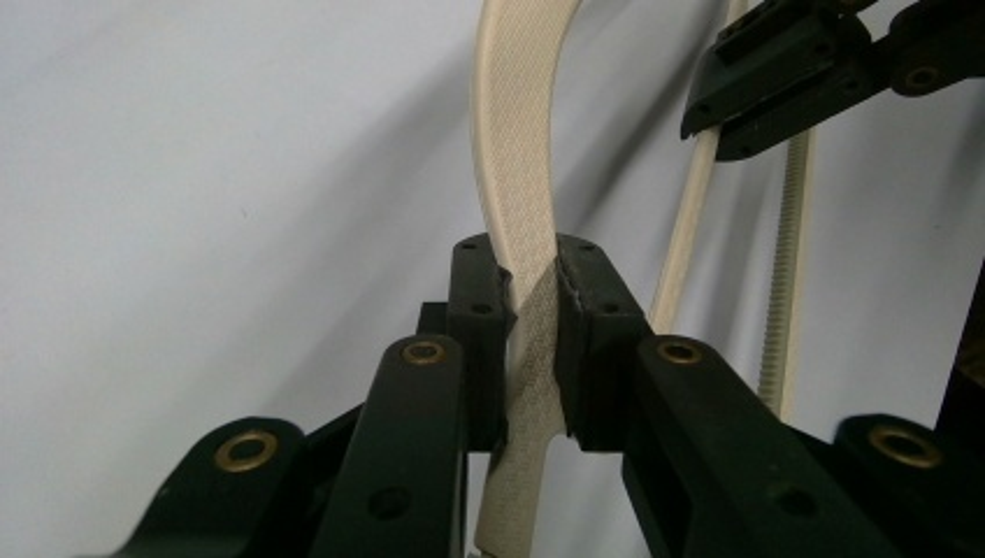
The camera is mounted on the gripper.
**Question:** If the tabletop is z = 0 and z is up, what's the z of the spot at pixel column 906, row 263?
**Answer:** Approx. 0.0 cm

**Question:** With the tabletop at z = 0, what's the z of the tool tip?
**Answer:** Approx. 5.0 cm

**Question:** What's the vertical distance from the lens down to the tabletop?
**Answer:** Approx. 14.8 cm

